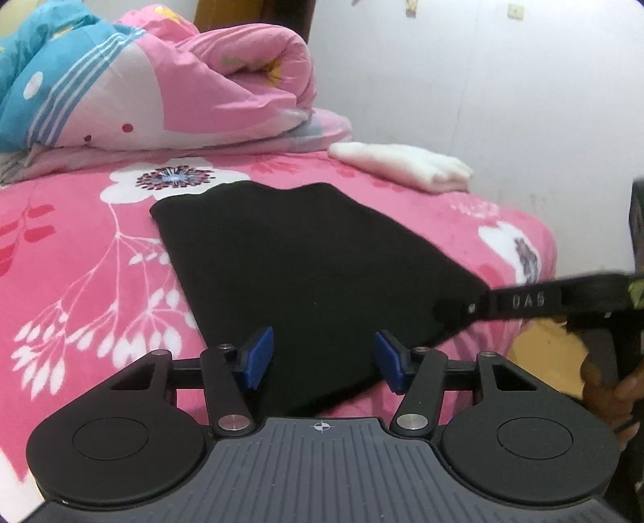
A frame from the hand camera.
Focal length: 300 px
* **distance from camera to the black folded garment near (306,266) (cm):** 22.8
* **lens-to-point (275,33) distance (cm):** 50.5
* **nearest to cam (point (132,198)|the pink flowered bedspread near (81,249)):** pink flowered bedspread near (81,249)
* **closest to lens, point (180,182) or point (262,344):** point (262,344)
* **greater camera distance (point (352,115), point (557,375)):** point (352,115)
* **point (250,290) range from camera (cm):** 19.4
